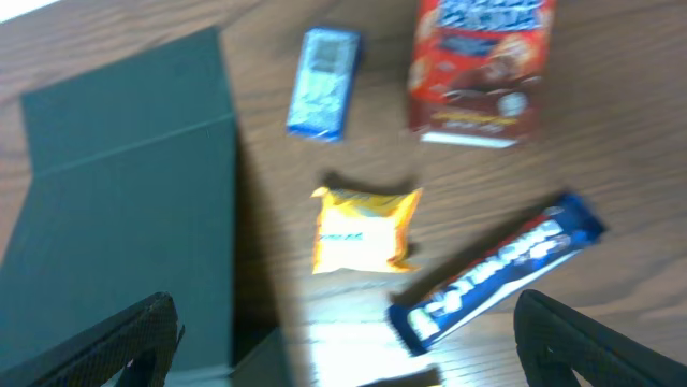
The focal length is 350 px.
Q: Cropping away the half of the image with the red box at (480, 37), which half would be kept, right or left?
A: left
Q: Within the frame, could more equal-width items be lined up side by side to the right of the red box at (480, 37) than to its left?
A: no
